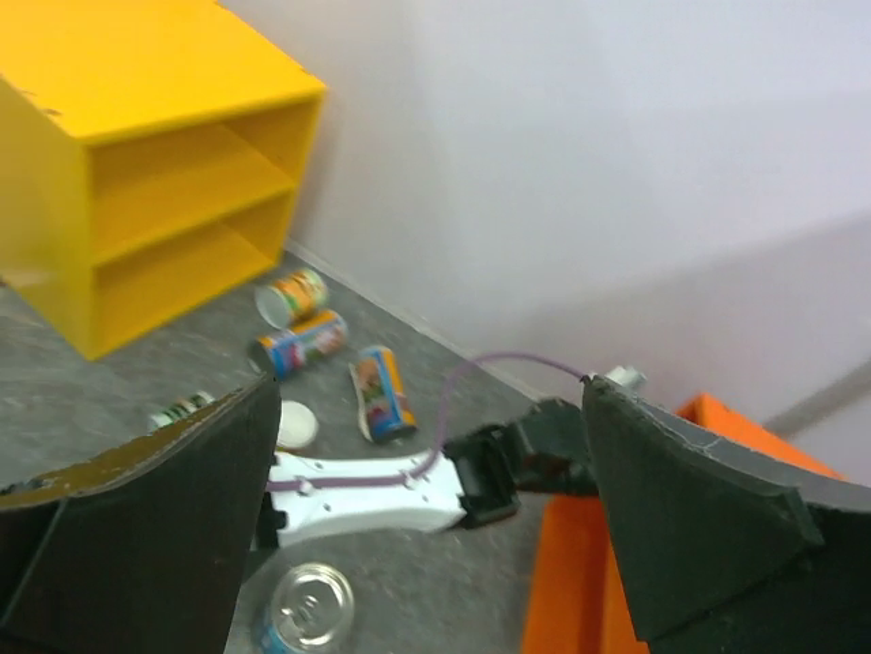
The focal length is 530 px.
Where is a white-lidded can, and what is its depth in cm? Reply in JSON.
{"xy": [296, 425], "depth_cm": 69.0}
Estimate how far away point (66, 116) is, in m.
0.478
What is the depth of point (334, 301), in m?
0.955
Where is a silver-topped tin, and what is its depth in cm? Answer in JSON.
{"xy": [306, 606], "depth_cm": 53.2}
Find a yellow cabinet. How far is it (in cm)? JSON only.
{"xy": [150, 150], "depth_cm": 72.4}
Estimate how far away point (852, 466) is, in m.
0.757
